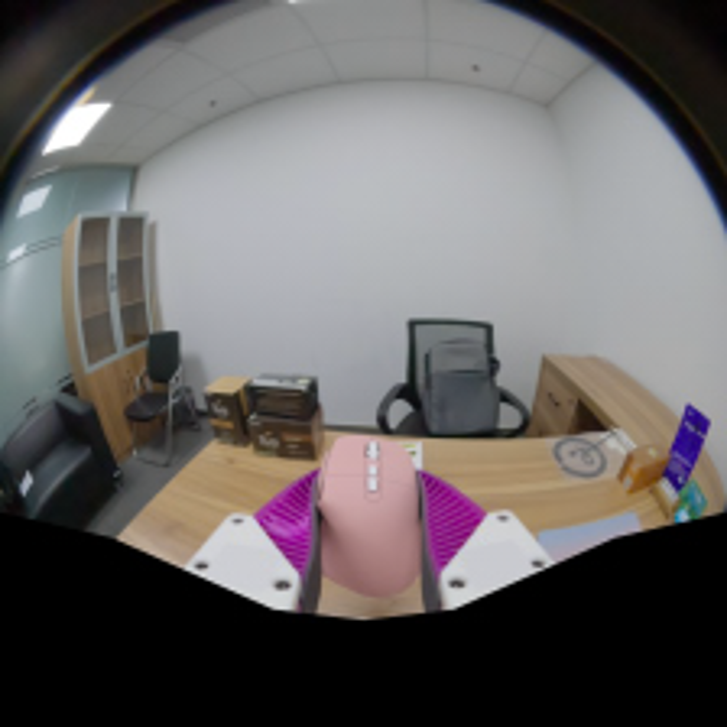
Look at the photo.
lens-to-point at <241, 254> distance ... 1.72m
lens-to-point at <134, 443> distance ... 1.56m
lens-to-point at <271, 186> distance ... 1.53m
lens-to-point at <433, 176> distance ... 1.38m
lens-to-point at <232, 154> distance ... 1.47m
